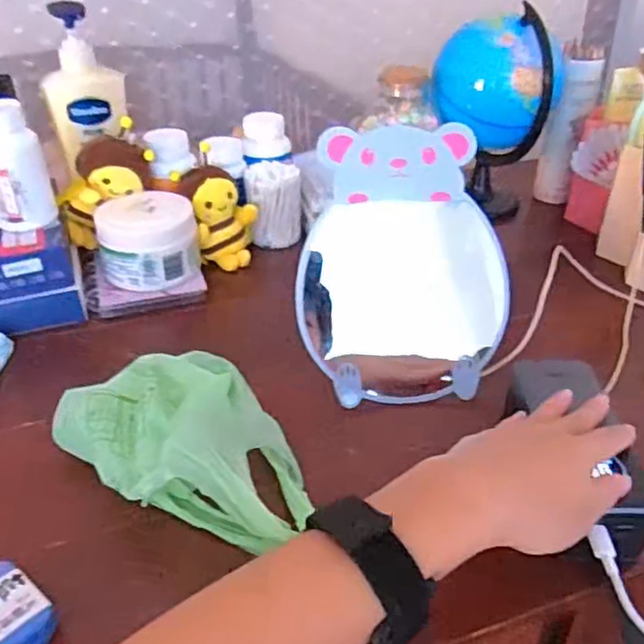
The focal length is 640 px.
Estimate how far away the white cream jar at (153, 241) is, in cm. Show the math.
Edges: (96, 239), (198, 239)
Physical span ≈ 9.4 cm
Span in the image = 198 − 96 = 102 px
Depth = focal length × physical span / span in the image = 640 × 9.4 / 102 = 59.0 cm
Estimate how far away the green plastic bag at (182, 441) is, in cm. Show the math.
Edges: (60, 397), (313, 509)
Physical span ≈ 17.5 cm
Span in the image = √((313 − 60)² + (509 − 397)²) = 277 px
Depth = focal length × physical span / span in the image = 640 × 17.5 / 277 = 40.4 cm
